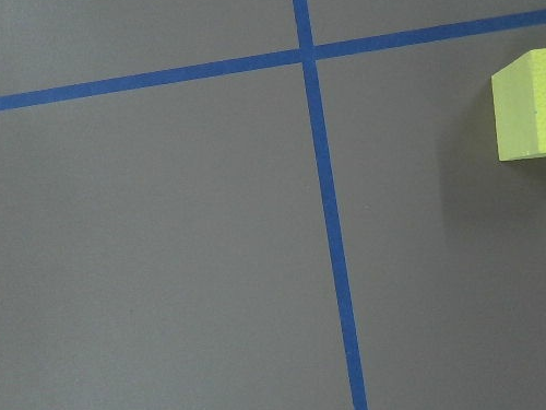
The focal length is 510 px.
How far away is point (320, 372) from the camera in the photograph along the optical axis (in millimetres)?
369

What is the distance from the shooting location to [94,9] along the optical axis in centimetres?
36.8

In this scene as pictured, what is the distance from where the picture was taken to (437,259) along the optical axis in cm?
36.0

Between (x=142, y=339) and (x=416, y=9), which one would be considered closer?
(x=416, y=9)

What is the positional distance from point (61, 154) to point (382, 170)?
0.23 metres

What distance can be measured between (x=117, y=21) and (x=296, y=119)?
148 millimetres

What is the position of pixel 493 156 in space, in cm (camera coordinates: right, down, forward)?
(15.6, -3.4, 35.5)

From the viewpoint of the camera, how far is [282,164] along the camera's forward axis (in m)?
0.36

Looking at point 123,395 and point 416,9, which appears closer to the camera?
point 416,9

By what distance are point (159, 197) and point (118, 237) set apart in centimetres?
4.3

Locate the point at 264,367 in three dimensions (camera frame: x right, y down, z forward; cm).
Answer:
(-0.6, 11.8, 37.2)

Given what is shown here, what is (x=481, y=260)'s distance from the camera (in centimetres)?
35.8

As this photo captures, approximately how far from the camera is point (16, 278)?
380 millimetres

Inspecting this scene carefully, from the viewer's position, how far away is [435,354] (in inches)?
14.31

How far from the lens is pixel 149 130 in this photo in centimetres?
36.9

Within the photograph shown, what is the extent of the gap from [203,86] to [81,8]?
106mm

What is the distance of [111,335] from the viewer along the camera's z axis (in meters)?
0.38

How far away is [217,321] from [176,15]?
0.22 meters

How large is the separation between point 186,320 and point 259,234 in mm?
83

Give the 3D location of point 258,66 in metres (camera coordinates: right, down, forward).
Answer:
(-0.011, -0.100, 0.362)
